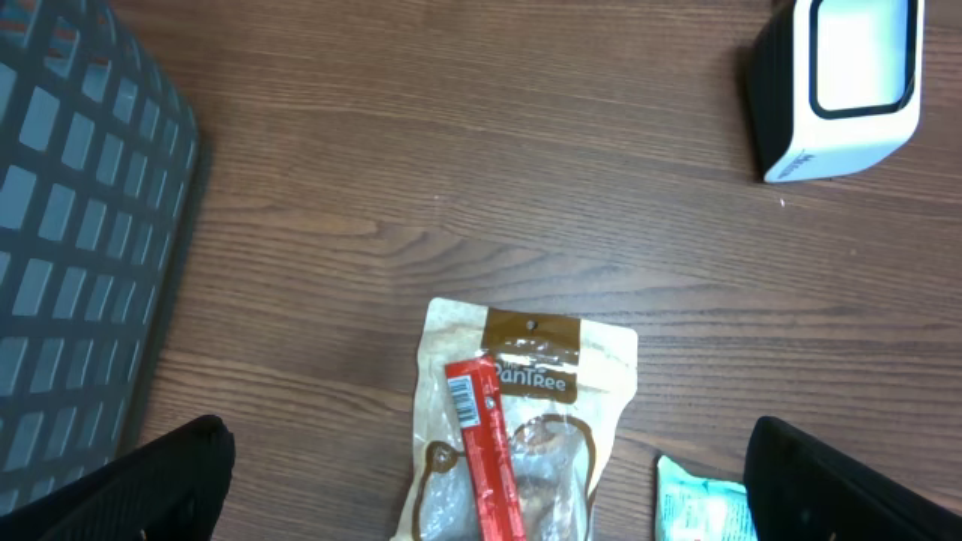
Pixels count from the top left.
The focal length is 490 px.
Q: Forward distance along the approach axis, fingertips to the snack bag seen at [565, 358], in centimeters? Leave out the unit.
A: 21.0
Q: lateral offset of the snack bag seen at [565, 358] from the gripper fingers, in centimeters? Leave out the unit. Use signs: + is right.
A: +5.8
